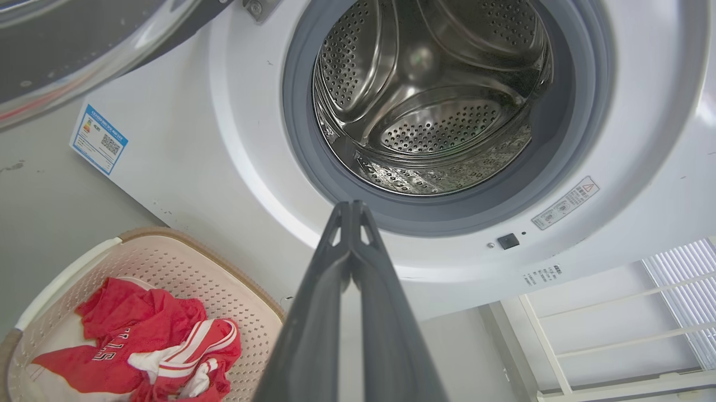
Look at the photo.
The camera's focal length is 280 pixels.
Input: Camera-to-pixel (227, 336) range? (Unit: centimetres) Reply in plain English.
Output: Estimated at 42.8 cm.
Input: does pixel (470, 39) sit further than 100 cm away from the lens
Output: no
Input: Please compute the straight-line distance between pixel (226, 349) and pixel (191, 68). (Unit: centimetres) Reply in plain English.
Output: The distance is about 40.1 cm.
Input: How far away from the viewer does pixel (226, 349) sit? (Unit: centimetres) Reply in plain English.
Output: 42.2 cm, roughly.
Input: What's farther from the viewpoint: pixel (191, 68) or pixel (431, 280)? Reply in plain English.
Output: Pixel (431, 280) is further away.
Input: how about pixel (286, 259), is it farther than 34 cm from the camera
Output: yes
